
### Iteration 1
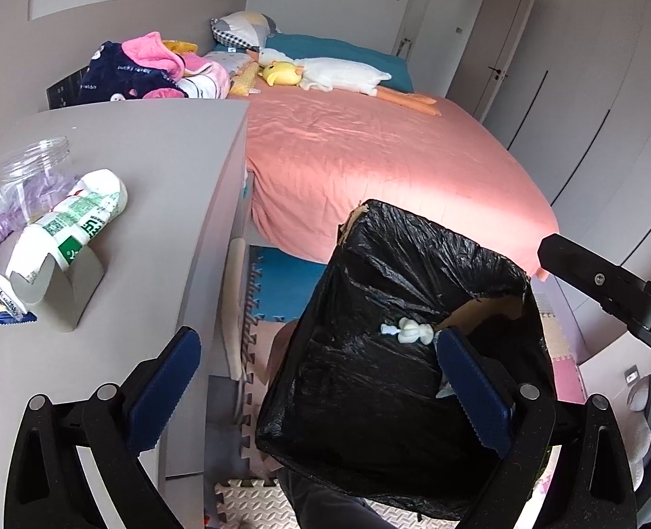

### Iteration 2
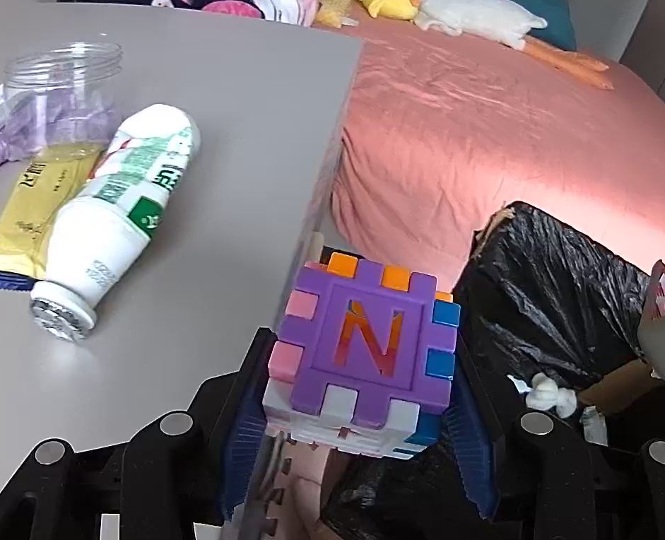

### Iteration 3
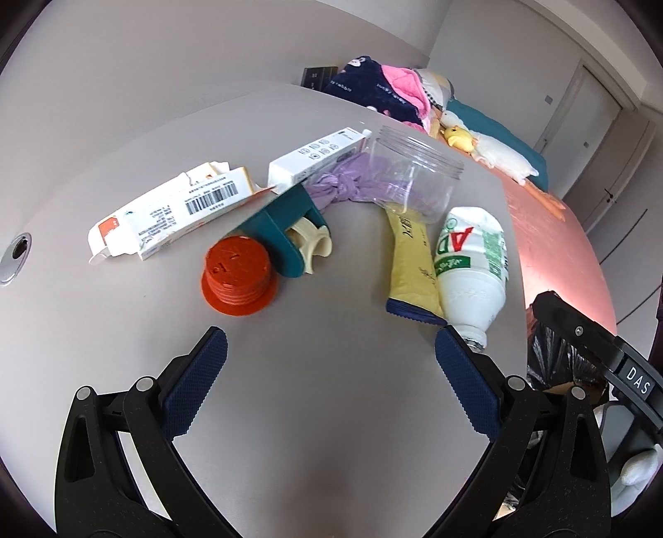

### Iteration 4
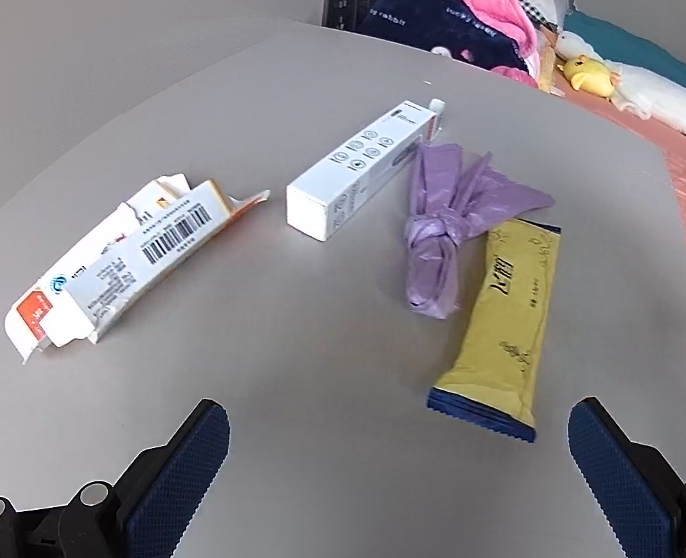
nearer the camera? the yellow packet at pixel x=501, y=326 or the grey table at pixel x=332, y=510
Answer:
grey table
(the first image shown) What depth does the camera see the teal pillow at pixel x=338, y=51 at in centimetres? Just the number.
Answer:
148
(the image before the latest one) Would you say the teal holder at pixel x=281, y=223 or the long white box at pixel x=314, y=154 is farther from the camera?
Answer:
long white box
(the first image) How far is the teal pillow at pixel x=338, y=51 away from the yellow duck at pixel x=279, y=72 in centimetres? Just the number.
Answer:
54
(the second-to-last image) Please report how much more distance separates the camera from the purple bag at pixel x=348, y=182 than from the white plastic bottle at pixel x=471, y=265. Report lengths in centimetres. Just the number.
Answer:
5
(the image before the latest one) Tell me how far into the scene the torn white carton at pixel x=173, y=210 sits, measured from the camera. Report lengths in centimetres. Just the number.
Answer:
13
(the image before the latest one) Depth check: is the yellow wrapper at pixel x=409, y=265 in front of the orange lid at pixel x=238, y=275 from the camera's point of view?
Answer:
No.
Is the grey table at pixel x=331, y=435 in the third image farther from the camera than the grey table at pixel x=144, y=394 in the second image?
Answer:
No.
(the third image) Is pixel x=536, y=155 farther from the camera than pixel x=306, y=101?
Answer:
Yes.
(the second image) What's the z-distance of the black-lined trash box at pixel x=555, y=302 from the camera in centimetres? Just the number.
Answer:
47
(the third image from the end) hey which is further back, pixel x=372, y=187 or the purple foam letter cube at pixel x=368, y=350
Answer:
pixel x=372, y=187
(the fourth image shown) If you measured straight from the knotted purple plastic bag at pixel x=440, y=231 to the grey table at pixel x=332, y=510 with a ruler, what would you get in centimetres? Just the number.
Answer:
15
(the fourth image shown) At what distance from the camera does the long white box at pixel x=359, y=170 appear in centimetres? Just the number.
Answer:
23
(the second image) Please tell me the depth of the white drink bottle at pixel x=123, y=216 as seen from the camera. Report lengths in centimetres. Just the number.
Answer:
18
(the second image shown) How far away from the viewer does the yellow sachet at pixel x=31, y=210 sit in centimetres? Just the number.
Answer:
19
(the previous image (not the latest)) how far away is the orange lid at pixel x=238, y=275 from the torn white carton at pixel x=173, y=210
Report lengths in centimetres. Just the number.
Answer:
6
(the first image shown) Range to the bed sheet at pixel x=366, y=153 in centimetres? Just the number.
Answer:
98
